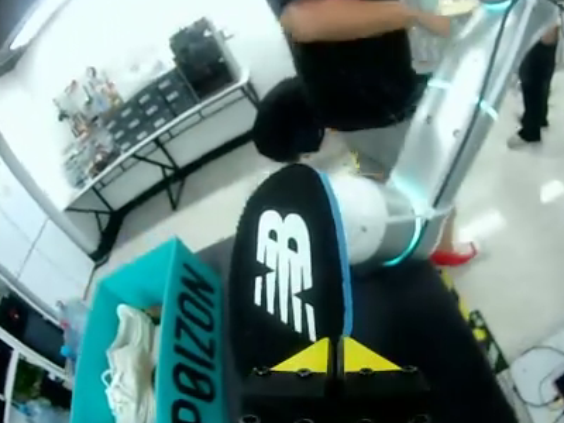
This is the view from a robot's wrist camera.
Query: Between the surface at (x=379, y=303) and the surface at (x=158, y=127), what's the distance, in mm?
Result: Around 2427 mm.
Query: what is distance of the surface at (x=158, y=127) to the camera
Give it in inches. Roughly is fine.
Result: It's roughly 92 in from the lens.
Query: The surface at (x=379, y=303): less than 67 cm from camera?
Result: yes
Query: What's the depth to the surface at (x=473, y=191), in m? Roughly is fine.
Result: About 1.42 m.
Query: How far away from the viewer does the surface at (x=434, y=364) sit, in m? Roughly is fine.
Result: Roughly 0.34 m from the viewpoint.
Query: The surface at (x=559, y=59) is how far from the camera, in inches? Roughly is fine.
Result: Estimated at 73 in.
